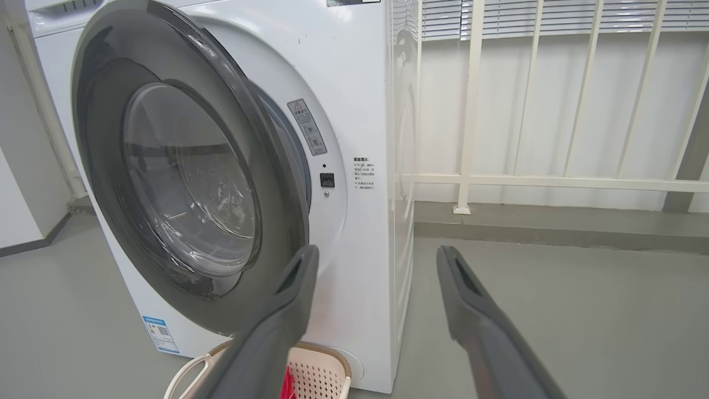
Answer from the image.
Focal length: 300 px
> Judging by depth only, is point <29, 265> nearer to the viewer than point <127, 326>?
No
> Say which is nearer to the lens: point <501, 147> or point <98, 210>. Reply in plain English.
The closer one is point <98, 210>.
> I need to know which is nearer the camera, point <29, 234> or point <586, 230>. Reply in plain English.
Going with point <586, 230>.
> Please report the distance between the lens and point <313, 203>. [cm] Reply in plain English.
Looks like 50.8 cm.
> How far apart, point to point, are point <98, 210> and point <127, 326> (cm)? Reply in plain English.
About 50.2 cm apart.
